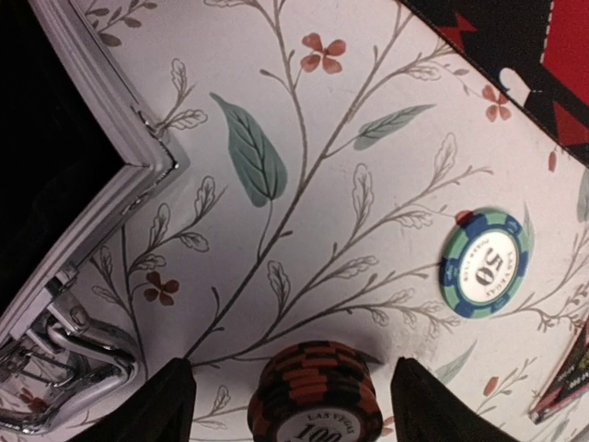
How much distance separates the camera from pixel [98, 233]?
0.07 m
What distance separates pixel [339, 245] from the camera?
0.09 m
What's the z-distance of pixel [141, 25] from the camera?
0.08 m
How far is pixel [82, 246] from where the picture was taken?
0.06 m
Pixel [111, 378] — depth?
0.09 m
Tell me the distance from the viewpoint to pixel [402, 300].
0.10 m
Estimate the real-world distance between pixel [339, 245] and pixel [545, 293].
0.10 m
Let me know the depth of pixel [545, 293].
0.10 m
